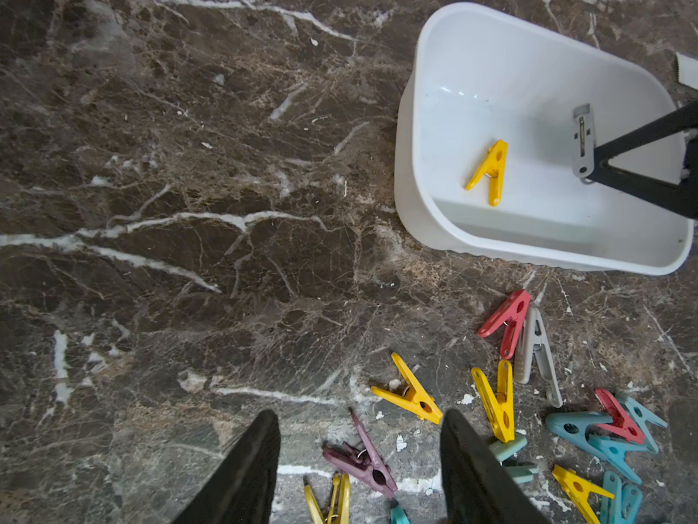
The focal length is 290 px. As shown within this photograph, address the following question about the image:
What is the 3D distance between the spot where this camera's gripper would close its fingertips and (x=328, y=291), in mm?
127

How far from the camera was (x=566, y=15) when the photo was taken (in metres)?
0.319

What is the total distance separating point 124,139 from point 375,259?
0.189 meters

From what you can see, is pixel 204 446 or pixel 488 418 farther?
pixel 488 418

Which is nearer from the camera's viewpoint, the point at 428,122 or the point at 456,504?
the point at 456,504

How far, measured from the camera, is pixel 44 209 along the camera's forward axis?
0.185m

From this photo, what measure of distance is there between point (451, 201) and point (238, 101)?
7.21 inches

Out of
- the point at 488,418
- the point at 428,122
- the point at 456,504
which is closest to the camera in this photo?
the point at 456,504

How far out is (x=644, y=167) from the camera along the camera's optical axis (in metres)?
0.254

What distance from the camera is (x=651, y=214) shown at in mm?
247

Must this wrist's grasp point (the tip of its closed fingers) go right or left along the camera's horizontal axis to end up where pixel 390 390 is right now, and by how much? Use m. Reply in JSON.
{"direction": "right", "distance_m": 0.028}

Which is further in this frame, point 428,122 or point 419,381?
point 428,122

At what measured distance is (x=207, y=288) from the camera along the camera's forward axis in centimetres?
20.0

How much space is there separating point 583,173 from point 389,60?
7.12 inches

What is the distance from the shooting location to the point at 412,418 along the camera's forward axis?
219mm

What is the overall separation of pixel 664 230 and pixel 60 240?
0.442 metres

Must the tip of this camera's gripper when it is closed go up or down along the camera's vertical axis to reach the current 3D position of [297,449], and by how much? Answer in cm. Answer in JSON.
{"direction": "down", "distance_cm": 6.7}

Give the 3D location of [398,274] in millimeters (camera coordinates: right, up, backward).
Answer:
(40, -10, -232)

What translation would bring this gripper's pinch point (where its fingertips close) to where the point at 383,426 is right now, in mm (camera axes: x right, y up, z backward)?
(22, -62, -118)

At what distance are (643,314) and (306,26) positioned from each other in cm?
40.7

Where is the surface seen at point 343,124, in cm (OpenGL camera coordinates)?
(-0.4, 10.4, -23.8)

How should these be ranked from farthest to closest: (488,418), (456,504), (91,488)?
(488,418) > (91,488) > (456,504)

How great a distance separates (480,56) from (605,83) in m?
0.116

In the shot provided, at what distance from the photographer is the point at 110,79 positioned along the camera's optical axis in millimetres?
204

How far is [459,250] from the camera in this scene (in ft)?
0.733

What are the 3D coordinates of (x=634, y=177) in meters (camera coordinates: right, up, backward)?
(0.199, 0.055, -0.197)

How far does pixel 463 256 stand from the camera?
247 mm
